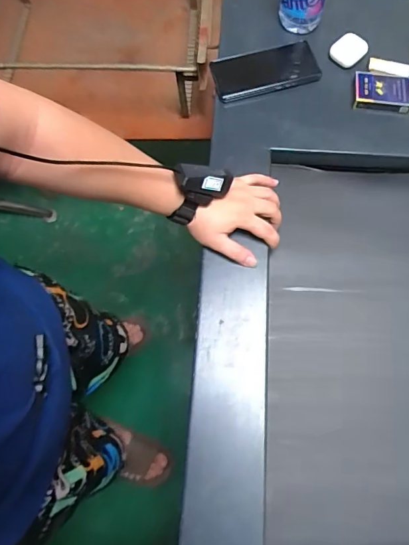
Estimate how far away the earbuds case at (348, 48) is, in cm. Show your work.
Edge pixels: (335, 63), (362, 38)
Real size parallel to the image plane ≈ 6.1 cm
Size in pixels = √((362 − 335)² + (63 − 38)²) = 37 px
Focal length ≈ 430 px
Depth = focal length × real size / size in pixels = 430 × 6.1 / 37 = 70.9 cm
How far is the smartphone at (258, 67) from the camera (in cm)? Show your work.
Edge pixels: (214, 84), (316, 61)
Real size parallel to the image plane ≈ 16.9 cm
Size in pixels = √((316 − 214)² + (84 − 61)²) = 105 px
Depth = focal length × real size / size in pixels = 430 × 16.9 / 105 = 69.2 cm
